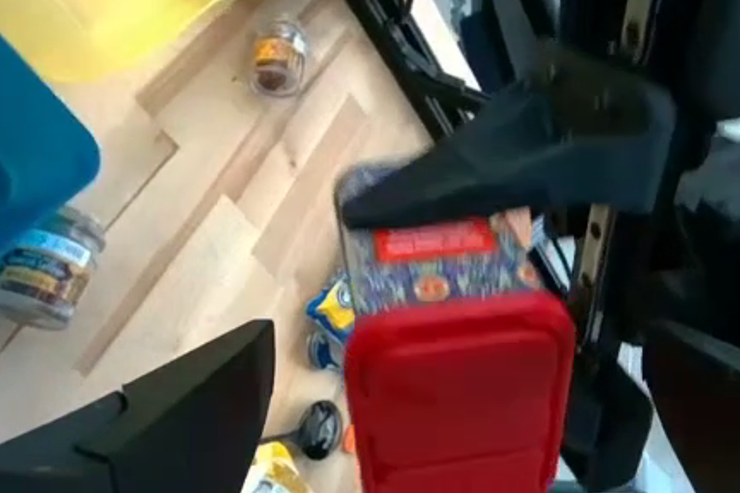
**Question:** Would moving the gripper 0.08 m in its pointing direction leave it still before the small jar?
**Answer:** Yes

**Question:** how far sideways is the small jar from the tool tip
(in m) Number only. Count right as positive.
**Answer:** -0.192

